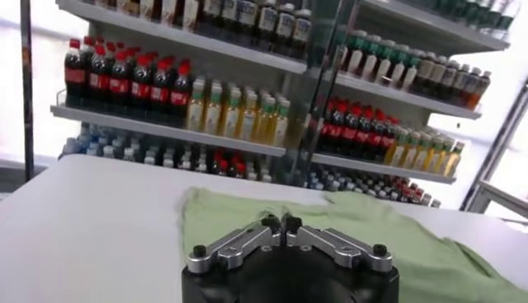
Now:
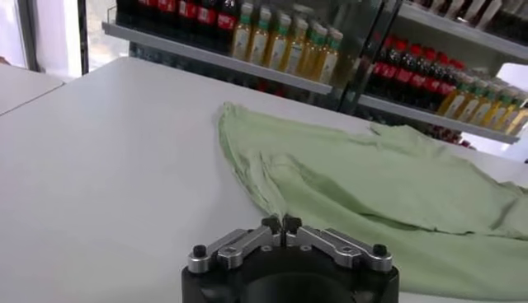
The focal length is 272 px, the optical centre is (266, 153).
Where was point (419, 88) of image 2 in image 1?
[364, 143]
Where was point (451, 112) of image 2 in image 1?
[396, 161]
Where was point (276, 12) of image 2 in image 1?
[227, 87]
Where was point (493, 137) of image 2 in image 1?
[435, 179]
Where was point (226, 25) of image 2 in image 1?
[179, 101]
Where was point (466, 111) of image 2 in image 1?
[408, 159]
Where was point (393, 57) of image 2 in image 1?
[337, 117]
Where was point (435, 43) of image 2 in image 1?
[371, 101]
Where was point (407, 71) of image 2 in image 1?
[351, 129]
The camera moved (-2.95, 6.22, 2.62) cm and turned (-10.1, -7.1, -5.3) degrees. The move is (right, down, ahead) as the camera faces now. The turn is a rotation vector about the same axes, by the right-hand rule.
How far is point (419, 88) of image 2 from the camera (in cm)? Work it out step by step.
Match in image 1: (364, 143)
Lens distortion: small
With the camera's turn undone = (364, 143) rotated by (10.1, 7.1, 5.3) degrees = (409, 104)
Shift in y = 104 - 88 = 16 px
Pixels from centre = 104 - 153 = -49 px
Depth = (focal length × move down - pixels from centre × move ahead) / shift = (272 × 6.22 - (-49) × 2.62) / 16 = (1691.84 - (-128.38)) / 16 = 1820.22 / 16 = 113.8 cm
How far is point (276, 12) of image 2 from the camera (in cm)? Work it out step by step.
Match in image 1: (227, 87)
Lens distortion: small
With the camera's turn undone = (227, 87) rotated by (10.1, 7.1, 5.3) degrees = (269, 32)
Shift in y = 32 - 12 = 20 px
Pixels from centre = 32 - 153 = -121 px
Depth = (focal length × move down - pixels from centre × move ahead) / shift = (272 × 6.22 - (-121) × 2.62) / 20 = (1691.84 - (-317.02)) / 20 = 2008.86 / 20 = 100.4 cm
